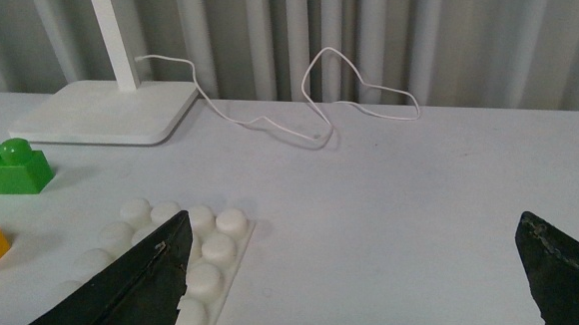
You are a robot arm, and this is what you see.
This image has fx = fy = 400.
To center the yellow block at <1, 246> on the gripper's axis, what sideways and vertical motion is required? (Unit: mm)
left: 284 millimetres; down: 191 millimetres

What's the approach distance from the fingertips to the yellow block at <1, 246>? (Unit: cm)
roughly 17.3 centimetres

